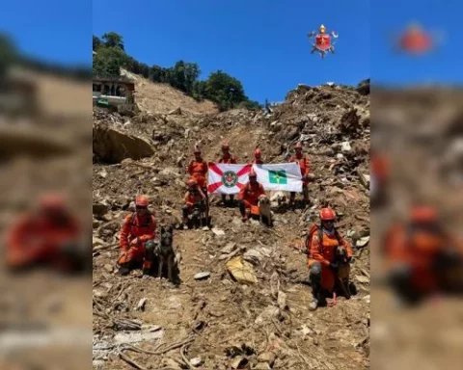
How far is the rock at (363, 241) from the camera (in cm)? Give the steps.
Opposite edges: (355, 246), (369, 236)
Real span ≈ 35.4 cm
Span in the image = sqrt((369 - 355)^2 + (246 - 236)^2) = 17 px
Focal length ≈ 450 px
Distance from the camera = focal length * real span / span in the image = 450 * 35.4 / 17 = 937.1 cm
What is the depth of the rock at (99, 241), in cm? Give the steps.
Opposite edges: (92, 242), (105, 242)
Real span ≈ 27.0 cm
Span in the image = 105 - 92 = 13 px
Distance from the camera = focal length * real span / span in the image = 450 * 27.0 / 13 = 934.6 cm
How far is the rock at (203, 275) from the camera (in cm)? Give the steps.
Opposite edges: (193, 277), (210, 273)
Real span ≈ 30.3 cm
Span in the image = sqrt((210 - 193)^2 + (277 - 273)^2) = 17 px
Distance from the camera = focal length * real span / span in the image = 450 * 30.3 / 17 = 802.1 cm
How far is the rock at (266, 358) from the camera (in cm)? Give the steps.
Opposite edges: (257, 359), (275, 359)
Real span ≈ 21.1 cm
Span in the image = 275 - 257 = 18 px
Distance from the camera = focal length * real span / span in the image = 450 * 21.1 / 18 = 527.5 cm
